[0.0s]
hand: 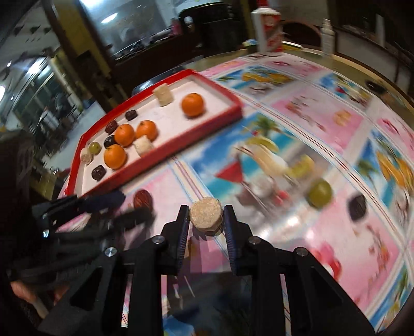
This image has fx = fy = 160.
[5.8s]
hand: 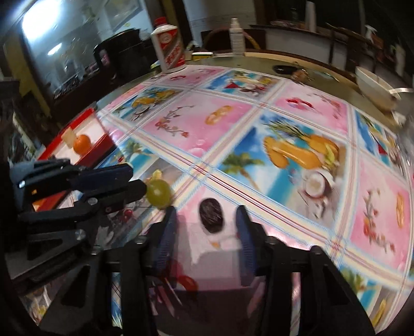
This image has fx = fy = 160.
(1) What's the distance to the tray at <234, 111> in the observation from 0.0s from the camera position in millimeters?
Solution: 184 mm.
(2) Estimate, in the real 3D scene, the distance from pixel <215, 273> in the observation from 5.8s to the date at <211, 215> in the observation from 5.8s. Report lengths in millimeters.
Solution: 46 mm.
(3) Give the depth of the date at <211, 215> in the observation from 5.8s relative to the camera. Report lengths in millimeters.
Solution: 115 mm.
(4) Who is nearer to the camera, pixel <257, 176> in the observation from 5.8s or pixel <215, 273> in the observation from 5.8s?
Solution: Pixel <215, 273> in the observation from 5.8s.
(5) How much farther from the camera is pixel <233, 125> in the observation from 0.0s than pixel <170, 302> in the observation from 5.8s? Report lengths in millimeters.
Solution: 115 mm.
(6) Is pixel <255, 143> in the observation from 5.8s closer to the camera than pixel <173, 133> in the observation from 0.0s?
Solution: Yes.
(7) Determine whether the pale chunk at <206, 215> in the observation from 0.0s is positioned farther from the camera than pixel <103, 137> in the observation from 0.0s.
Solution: No.
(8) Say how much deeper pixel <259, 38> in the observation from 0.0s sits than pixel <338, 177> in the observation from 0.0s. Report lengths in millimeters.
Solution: 188 mm.
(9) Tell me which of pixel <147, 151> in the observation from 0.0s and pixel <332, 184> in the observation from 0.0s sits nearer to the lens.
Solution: Pixel <332, 184> in the observation from 0.0s.
